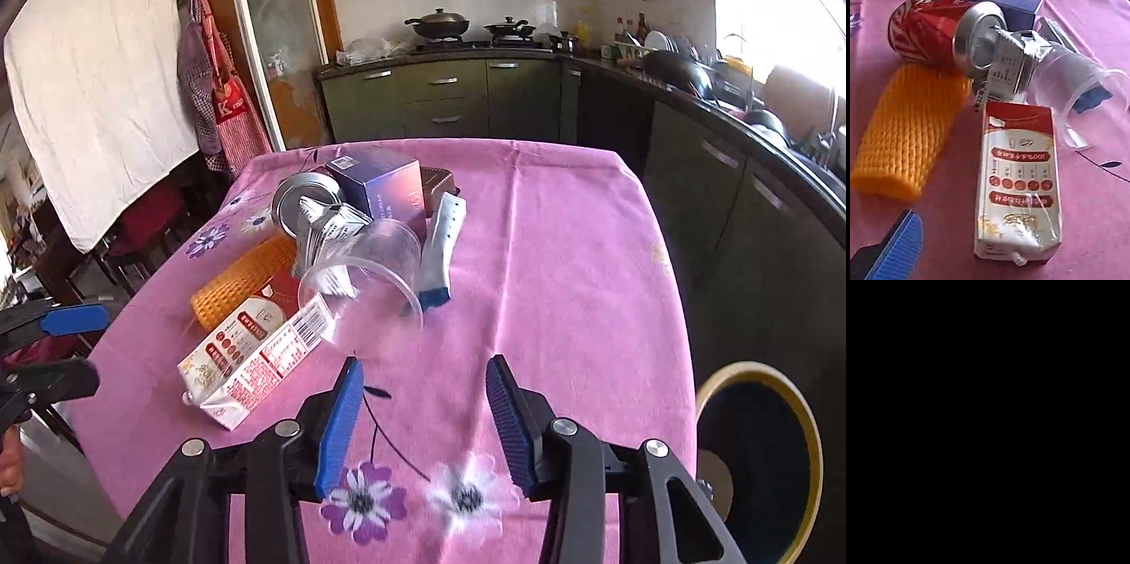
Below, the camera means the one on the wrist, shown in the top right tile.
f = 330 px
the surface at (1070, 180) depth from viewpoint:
0.257 m
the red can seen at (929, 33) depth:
0.263 m
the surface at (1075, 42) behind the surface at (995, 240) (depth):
0.205 m
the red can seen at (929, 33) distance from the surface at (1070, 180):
0.170 m
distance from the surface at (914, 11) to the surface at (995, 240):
0.200 m
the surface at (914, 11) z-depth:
0.264 m
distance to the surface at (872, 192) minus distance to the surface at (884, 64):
-0.095 m
